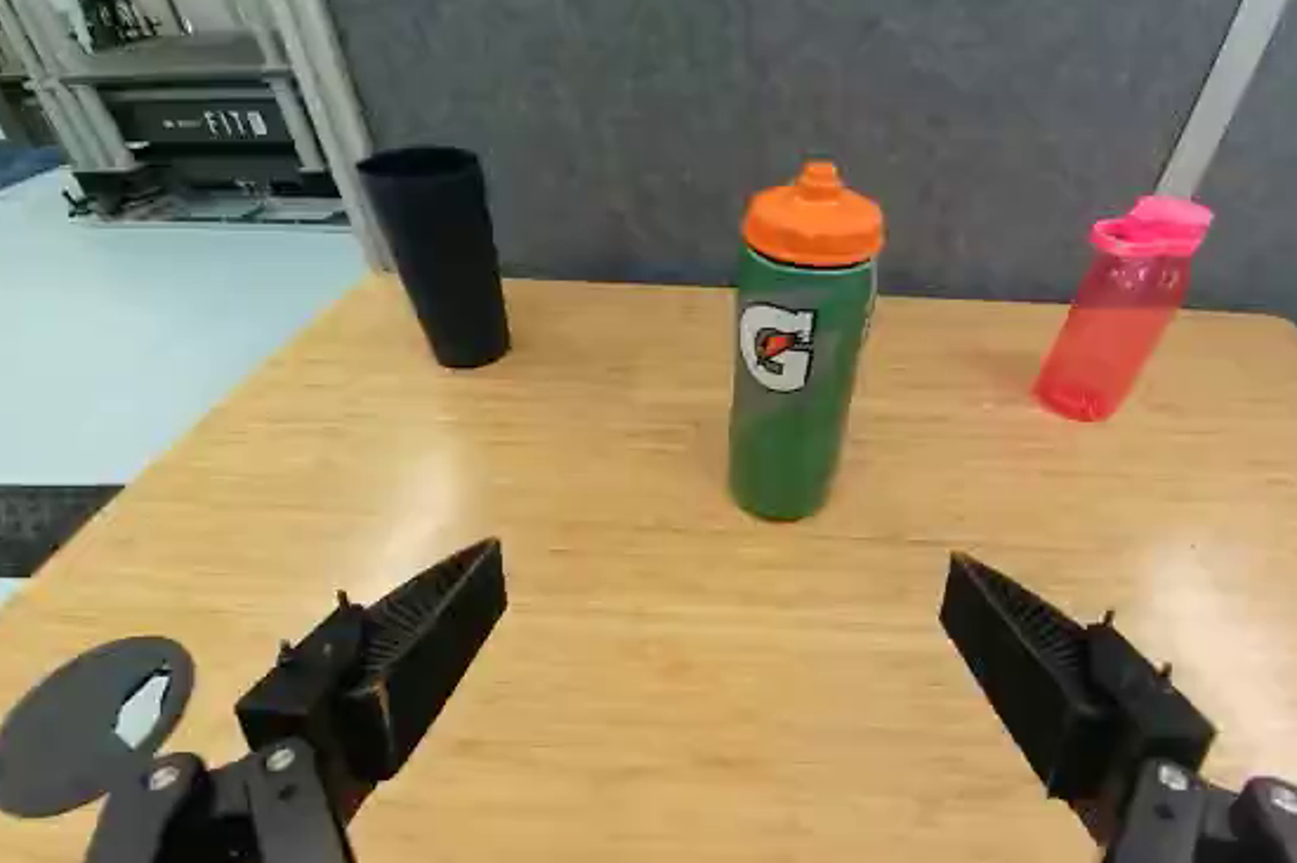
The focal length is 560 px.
How far do you reckon the green bottle seen at (798,390) is from the table? Tell me briefly.
=> Roughly 19.4 centimeters.
Along the viewing direction, how far away is the table? Tell me briefly.
=> Approximately 26.0 centimeters.
how wide would u say the green bottle seen at (798,390) is
Tell me briefly.
=> About 6.7 centimeters.
How far is the pink bottle seen at (1121,312) from me, looking through this camera? Tell me briefly.
=> It's roughly 40.8 centimeters from the lens.
